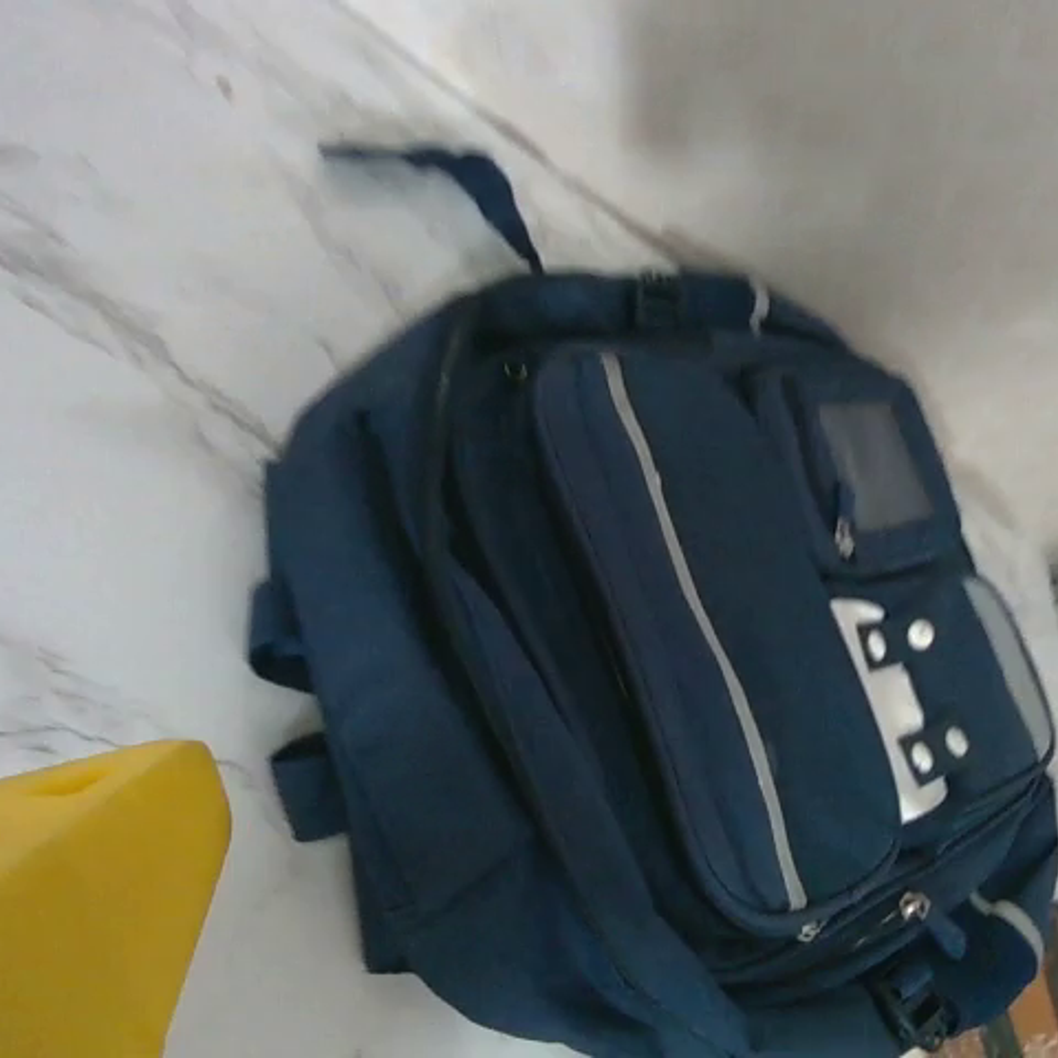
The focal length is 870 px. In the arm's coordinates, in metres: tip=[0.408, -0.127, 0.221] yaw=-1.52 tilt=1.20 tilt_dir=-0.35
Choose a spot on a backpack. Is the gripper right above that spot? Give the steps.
Backpack: pixel (675, 664)
Spot straight below the gripper: (97, 907)
Error right in the image ≈ 0.141 m
Error up in the image ≈ 0.088 m
Image right, in the arm's axes = (cos(yaw), sin(yaw)) = (cos(-1.52), sin(-1.52)) = (0.051, -0.999)
Image up, in the arm's axes = (-sin(yaw), cos(yaw)) = (0.999, 0.051)
Move = error right × image right + error up × image up = 0.141 × (0.051, -0.999) + 0.088 × (0.999, 0.051) = (0.095, -0.136) m
Goal = tip + move = (0.408, -0.127) + (0.095, -0.136) = (0.503, -0.263) m
Distance to move = √(0.095² + (-0.136)²) = 0.166 m
Lined up (within 0.02 m)? 0.166 ≥ 0.02, so no
